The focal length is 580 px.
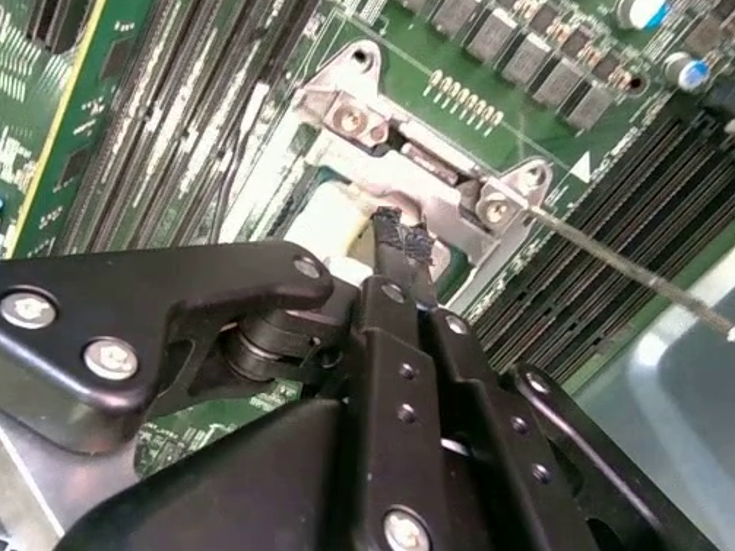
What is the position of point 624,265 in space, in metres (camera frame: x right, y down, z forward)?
(0.052, -0.002, 0.120)

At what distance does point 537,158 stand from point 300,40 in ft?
0.225

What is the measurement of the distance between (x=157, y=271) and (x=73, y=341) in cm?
2.2

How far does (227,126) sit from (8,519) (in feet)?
0.360

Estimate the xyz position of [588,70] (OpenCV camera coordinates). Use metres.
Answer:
(0.055, -0.051, 0.147)

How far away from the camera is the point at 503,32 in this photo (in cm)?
13.6

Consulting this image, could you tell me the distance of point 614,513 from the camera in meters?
0.100

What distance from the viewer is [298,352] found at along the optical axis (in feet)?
0.365

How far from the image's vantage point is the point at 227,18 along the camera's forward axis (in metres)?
0.139

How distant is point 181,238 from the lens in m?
0.166

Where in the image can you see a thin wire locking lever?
(636, 278)

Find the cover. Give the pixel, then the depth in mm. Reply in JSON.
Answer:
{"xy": [425, 168], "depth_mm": 154}

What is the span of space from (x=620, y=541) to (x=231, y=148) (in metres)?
0.125

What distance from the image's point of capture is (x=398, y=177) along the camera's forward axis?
15.4 cm

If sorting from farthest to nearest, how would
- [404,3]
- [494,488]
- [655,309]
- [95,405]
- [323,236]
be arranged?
[655,309], [323,236], [404,3], [494,488], [95,405]

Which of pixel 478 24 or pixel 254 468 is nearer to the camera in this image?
pixel 254 468

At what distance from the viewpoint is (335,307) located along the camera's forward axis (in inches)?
4.55

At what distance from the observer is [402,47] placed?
144mm

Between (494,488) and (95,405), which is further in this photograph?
(494,488)
